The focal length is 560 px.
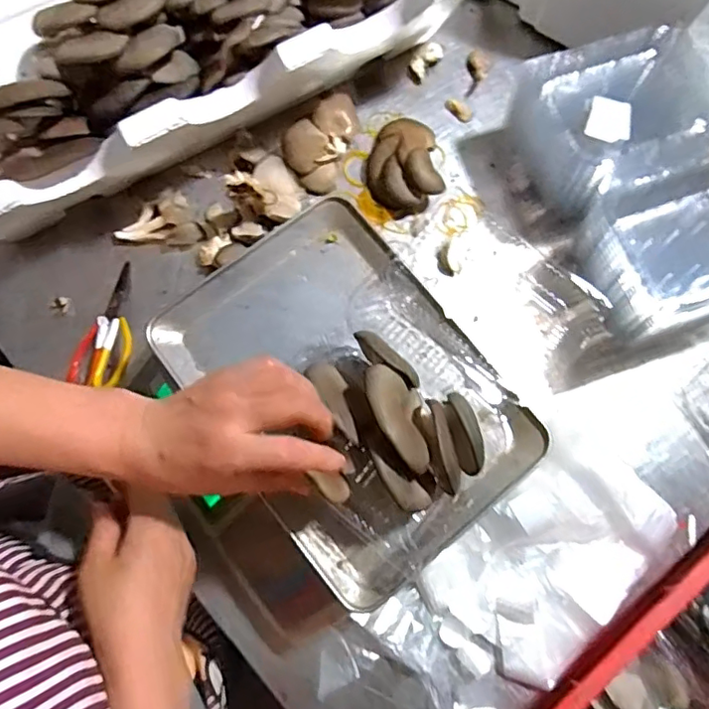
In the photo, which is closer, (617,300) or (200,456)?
(200,456)

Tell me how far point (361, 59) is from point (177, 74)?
20.4 cm

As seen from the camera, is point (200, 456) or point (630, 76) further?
point (630, 76)

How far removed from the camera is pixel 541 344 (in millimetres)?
651

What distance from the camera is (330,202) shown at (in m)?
0.549

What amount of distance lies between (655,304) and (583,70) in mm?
275

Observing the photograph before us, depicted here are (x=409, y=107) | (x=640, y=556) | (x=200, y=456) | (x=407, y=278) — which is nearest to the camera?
(x=200, y=456)

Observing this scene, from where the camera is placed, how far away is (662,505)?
583 mm

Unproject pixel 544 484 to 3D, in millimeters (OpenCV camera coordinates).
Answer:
(188, 128, 554)

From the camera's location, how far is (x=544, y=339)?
0.653 metres

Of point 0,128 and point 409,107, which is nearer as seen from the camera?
point 0,128

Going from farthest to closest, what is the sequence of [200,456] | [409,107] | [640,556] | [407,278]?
[409,107], [640,556], [407,278], [200,456]

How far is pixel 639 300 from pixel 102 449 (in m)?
0.496

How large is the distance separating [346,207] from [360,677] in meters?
0.463

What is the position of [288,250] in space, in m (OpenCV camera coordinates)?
(-0.064, -0.102, 0.550)

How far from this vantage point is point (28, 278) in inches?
24.88

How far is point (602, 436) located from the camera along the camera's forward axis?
58.8 centimetres

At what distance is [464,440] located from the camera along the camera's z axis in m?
0.473

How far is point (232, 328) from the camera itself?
53.4 centimetres

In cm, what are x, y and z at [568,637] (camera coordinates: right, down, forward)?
(21.4, 28.3, 56.3)

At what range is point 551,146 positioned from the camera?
24.06 inches

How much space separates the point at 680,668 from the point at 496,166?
0.660 meters

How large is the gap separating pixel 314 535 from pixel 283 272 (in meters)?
0.245
